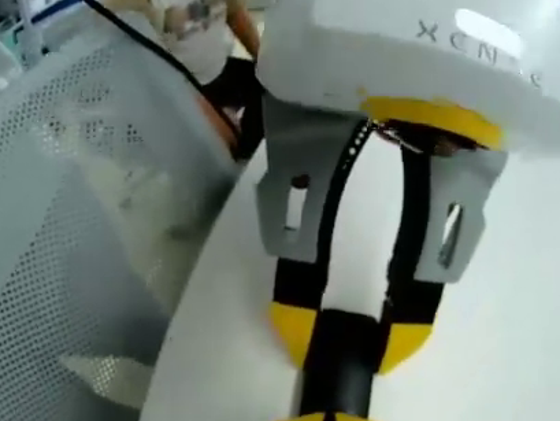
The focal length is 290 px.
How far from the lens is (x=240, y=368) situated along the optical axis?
148 millimetres

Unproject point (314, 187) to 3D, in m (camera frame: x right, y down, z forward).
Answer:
(0.013, -0.009, 0.108)

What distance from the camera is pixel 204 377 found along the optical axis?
14.5 centimetres

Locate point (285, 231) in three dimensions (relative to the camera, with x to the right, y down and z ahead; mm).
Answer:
(2, 8, 116)

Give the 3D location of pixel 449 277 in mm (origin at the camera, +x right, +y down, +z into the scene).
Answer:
(71, 26, 103)

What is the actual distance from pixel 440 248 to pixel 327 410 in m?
0.098

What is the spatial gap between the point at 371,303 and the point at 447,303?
0.182 feet

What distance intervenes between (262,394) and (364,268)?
0.104 meters

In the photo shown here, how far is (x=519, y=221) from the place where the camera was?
0.207m

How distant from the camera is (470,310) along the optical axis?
0.160 metres

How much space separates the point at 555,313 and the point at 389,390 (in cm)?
17.3

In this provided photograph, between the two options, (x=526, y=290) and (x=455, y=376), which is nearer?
(x=455, y=376)

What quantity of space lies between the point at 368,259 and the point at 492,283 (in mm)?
103

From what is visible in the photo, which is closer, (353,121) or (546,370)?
(353,121)

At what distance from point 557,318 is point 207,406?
282 millimetres

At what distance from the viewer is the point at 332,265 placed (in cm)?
18.5

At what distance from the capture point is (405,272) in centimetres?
11.0

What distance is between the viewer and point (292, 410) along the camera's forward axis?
0.132 metres

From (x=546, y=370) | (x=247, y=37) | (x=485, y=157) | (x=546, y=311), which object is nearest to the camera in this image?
(x=485, y=157)

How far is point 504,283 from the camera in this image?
0.559 feet

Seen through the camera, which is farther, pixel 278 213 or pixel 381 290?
pixel 381 290

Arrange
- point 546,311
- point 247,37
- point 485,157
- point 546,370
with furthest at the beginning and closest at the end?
point 247,37, point 546,311, point 546,370, point 485,157

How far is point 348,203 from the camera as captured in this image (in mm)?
216
